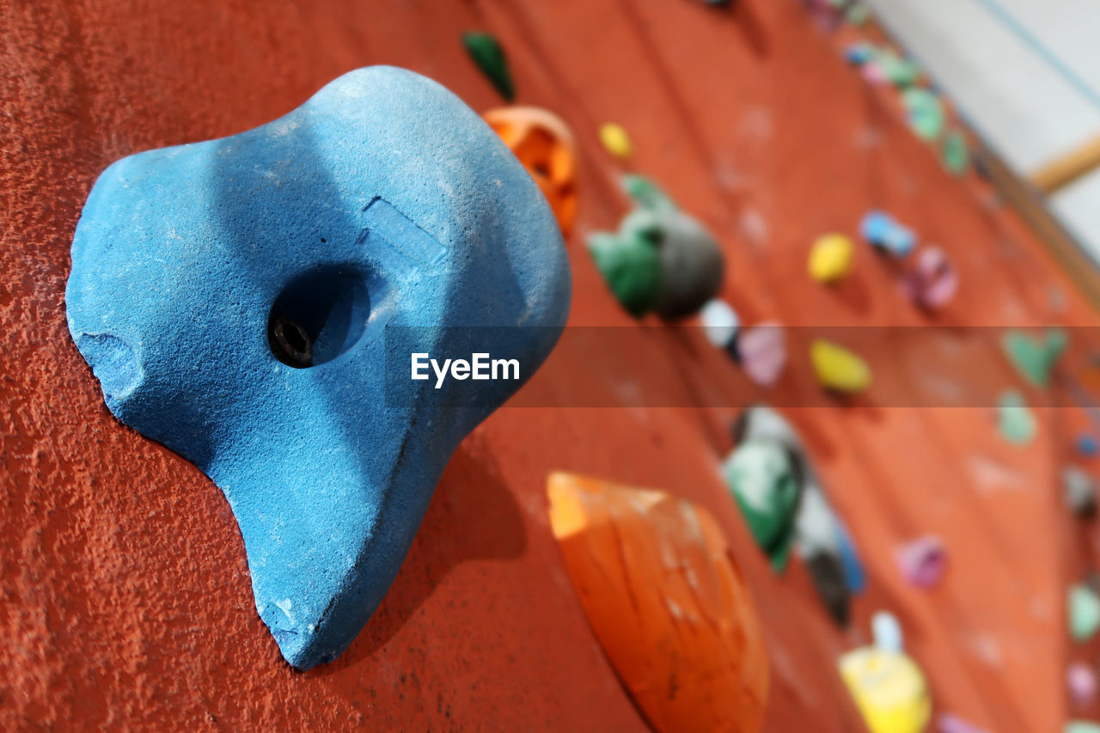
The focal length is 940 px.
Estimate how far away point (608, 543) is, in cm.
39.6
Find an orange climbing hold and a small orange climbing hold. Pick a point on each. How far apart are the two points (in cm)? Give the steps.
Orange climbing hold: pixel (542, 154), depth: about 49.6 cm
Small orange climbing hold: pixel (663, 603), depth: about 39.8 cm
Offset in the image plane: about 21.7 cm
Depth offset = 49.6 - 39.8 = 9.8 cm
Total distance = sqrt(offset in the image plane^2 + depth offset^2) = sqrt(21.7^2 + 9.8^2) = 23.8 cm
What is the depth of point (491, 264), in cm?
29.5
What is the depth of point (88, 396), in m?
0.275
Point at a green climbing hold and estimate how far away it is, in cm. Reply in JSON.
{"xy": [658, 257], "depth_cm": 59.9}
